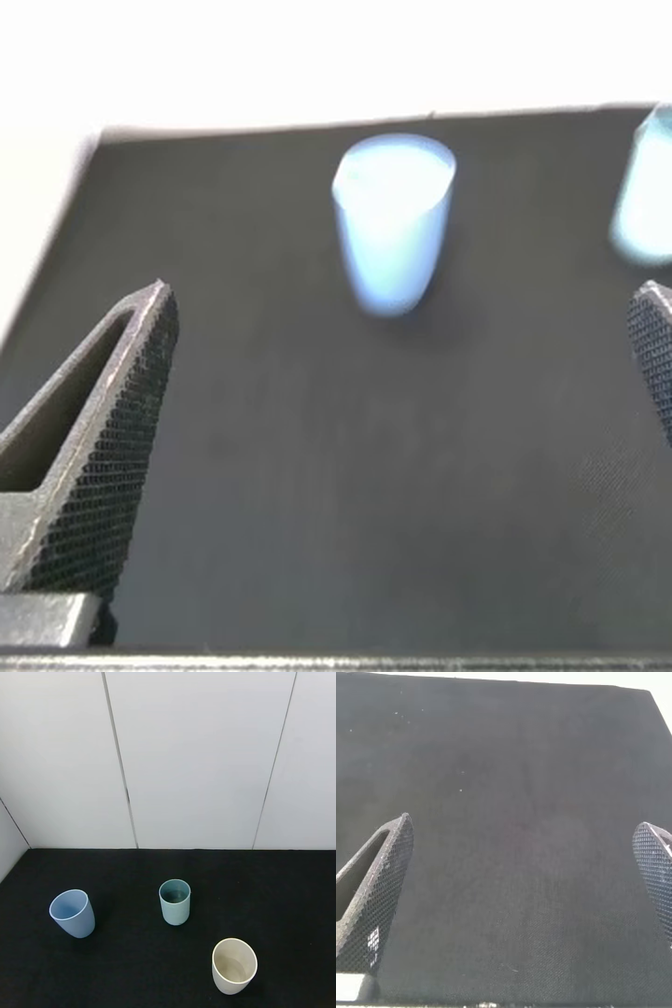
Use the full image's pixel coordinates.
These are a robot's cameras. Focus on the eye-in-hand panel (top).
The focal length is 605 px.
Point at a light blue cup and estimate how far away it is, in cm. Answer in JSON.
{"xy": [389, 223], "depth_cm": 39.1}
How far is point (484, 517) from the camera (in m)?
0.350
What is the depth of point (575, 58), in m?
0.662
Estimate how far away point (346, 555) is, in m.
0.338
